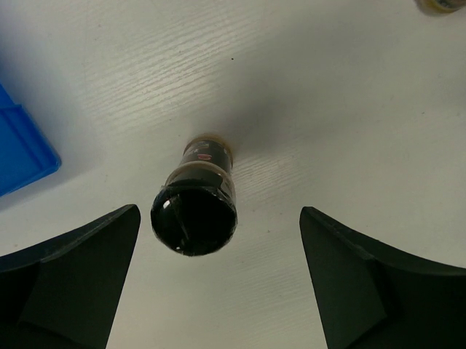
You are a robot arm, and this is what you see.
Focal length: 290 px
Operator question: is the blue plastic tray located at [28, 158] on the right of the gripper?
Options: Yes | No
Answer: No
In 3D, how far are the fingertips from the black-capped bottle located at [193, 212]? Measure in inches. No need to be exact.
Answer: 1 inch
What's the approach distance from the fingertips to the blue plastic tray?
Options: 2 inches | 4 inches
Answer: 2 inches
